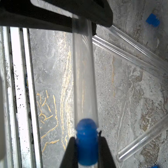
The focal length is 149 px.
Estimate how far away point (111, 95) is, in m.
0.26
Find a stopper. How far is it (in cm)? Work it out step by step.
Pixel: (87, 150)
Edges: (76, 142), (98, 142)
Span in pixels = 98 − 76 = 22 px
Physical span ≈ 1.3 cm
Depth = focal length × physical span / span in pixels = 149 × 1.3 / 22 = 8.8 cm
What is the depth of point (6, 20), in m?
0.10
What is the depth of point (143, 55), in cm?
25.6
